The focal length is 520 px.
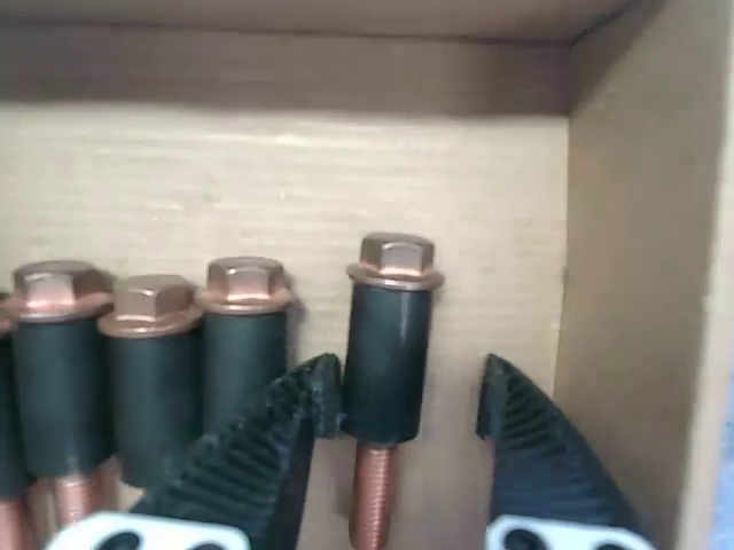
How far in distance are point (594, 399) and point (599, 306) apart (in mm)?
21

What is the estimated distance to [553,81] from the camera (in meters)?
0.119

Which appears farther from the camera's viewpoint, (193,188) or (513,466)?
(193,188)

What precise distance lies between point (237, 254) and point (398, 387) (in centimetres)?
4.9

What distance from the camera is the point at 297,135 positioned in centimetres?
11.9

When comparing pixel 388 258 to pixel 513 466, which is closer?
pixel 513 466

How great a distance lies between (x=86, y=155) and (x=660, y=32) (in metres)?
0.120

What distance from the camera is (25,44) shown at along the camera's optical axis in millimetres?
114

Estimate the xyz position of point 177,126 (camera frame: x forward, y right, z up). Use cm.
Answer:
(11.8, -4.6, 3.4)

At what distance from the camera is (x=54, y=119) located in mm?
116

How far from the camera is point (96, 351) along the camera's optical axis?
0.109 meters

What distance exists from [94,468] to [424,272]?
8.4cm

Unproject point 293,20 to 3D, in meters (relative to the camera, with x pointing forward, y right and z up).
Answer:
(0.107, -0.018, 0.052)

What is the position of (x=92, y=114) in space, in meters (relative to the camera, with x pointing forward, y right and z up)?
(0.117, -0.065, 0.036)

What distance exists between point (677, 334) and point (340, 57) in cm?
8.8

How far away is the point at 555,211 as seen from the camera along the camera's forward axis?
4.88 inches

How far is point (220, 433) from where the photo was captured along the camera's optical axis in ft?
0.307

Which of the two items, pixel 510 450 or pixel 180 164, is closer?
pixel 510 450

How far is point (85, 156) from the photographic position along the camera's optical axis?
0.118m

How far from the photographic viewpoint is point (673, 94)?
0.288 feet

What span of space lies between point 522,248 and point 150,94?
0.093m
